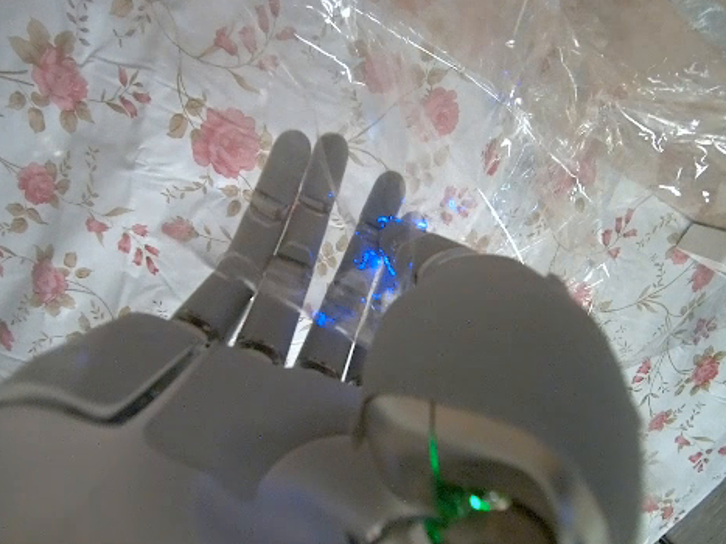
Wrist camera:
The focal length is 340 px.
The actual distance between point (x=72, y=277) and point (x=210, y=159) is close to 251 mm.
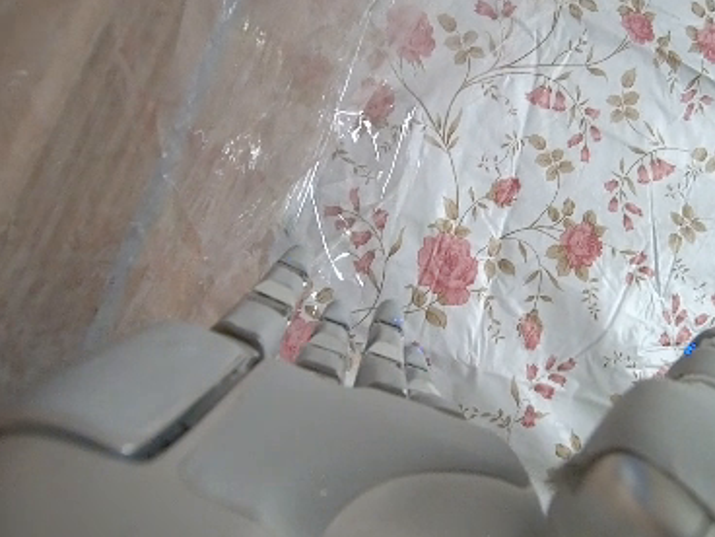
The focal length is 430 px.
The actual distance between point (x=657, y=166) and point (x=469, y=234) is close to 282 mm.
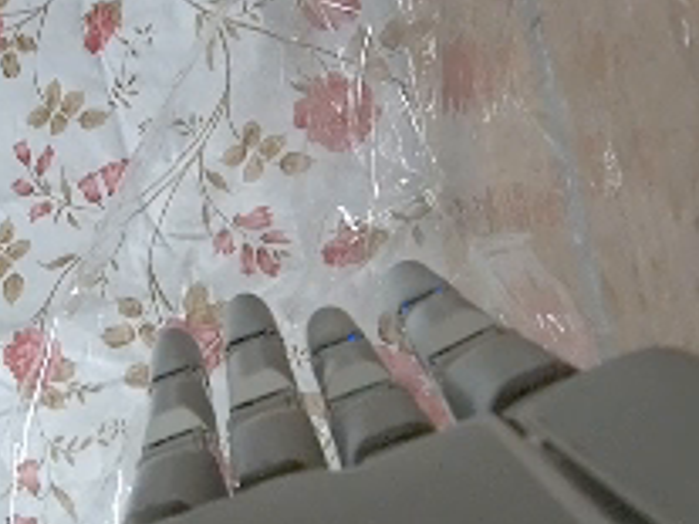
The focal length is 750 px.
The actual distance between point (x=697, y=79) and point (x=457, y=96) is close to 223 mm.
